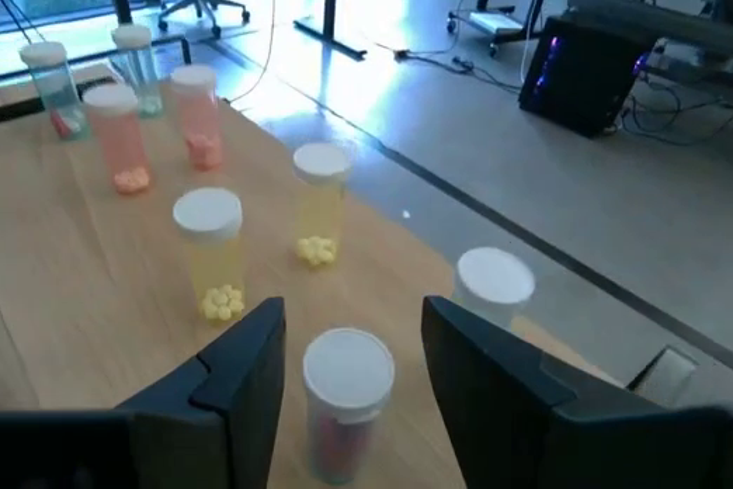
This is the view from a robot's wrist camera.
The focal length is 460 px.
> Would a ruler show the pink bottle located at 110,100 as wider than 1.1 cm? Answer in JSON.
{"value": true}
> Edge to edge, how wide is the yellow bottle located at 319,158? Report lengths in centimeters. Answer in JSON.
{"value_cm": 2.1}
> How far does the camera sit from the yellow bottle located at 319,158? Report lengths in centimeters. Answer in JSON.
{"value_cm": 20.6}
